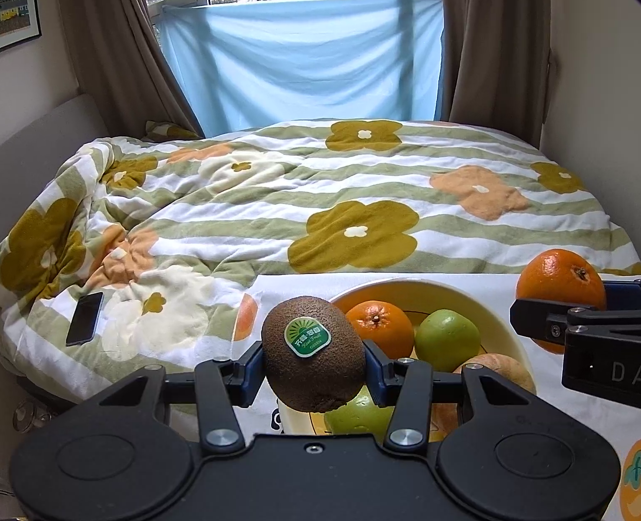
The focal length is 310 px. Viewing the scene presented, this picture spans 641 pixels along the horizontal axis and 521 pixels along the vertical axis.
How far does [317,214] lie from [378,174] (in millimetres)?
239

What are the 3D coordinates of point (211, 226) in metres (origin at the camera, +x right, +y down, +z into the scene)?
(-0.274, -0.087, 0.749)

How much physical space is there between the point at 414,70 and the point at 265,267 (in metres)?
1.249

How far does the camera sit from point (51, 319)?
0.501 metres

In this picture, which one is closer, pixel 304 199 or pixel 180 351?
pixel 180 351

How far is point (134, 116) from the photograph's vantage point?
4.150 feet

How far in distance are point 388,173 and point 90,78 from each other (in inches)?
57.35

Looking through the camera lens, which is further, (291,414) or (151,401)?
(291,414)

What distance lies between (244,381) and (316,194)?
74.1 cm

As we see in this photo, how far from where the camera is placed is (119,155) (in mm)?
1016

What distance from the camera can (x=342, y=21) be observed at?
1.098 meters

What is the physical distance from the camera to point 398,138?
1010 millimetres

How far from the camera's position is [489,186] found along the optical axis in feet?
2.605

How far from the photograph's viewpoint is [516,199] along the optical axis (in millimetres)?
747

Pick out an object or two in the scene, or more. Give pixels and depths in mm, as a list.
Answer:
- fuzzy brown kiwi (314, 353): 130 mm

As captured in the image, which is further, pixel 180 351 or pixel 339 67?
pixel 339 67

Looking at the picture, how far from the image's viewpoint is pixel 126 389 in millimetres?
75

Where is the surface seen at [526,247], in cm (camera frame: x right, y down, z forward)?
(48.0, -3.5, 61.5)
